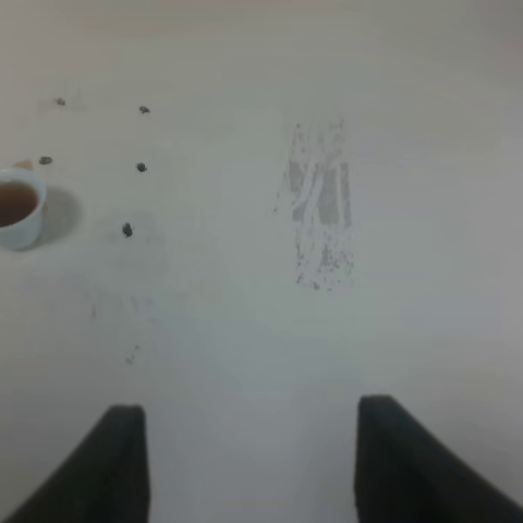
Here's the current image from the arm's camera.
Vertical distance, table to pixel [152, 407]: 0 cm
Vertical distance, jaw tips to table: 25 cm
